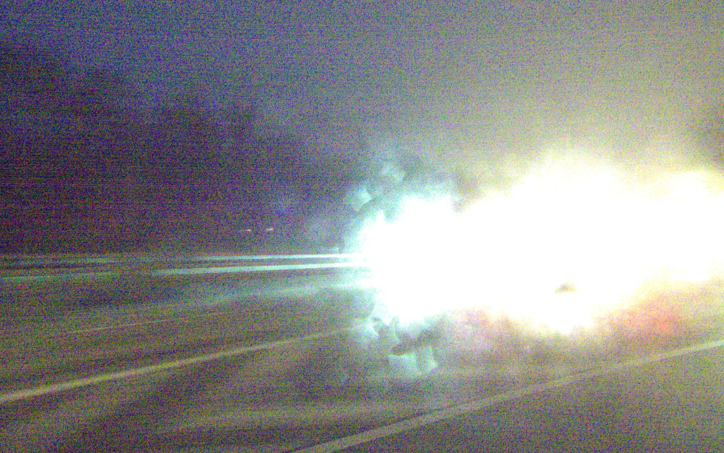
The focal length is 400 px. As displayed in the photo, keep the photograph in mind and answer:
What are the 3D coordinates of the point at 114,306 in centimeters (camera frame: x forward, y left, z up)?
(1025, 637, -199)

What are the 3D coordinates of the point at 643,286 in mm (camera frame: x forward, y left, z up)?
(11870, -8202, -1696)

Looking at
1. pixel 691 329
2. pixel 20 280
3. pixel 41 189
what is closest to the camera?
pixel 691 329

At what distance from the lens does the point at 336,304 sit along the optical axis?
33.8 feet

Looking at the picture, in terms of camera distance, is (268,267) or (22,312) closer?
(22,312)

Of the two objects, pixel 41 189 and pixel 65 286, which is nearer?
pixel 65 286

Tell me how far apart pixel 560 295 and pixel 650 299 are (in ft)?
6.50

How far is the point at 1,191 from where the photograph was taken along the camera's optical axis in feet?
110

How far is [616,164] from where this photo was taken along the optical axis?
10.4 m

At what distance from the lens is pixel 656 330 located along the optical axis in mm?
6442

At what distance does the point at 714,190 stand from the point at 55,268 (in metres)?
35.1

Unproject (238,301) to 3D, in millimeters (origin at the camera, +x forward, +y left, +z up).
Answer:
(10987, 3404, -1985)

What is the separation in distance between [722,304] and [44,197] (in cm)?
4472

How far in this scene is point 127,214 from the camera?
135 ft

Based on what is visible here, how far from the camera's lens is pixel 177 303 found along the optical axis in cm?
1096

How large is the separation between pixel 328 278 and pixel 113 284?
8822 mm

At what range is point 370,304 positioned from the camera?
1001cm

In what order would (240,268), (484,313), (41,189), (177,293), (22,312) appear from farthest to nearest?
(41,189)
(240,268)
(177,293)
(22,312)
(484,313)

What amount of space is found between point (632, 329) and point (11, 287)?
1402 centimetres

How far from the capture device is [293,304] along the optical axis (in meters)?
10.3

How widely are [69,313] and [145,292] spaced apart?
11.4ft

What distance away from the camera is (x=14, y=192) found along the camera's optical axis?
1265 inches

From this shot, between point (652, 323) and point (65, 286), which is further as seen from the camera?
point (65, 286)
